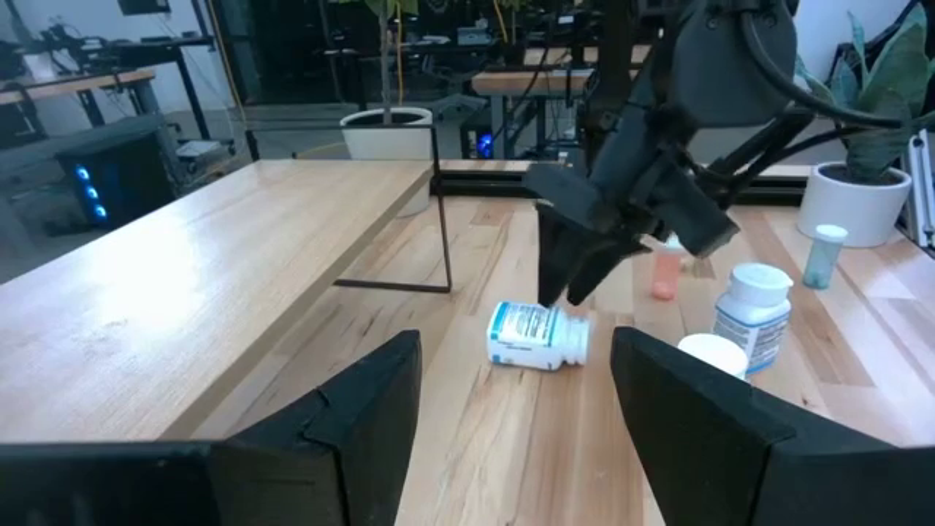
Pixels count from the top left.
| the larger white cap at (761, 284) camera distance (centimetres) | 35.0 |
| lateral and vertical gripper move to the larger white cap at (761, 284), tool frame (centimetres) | 20.5 to the right, then 7.5 down |
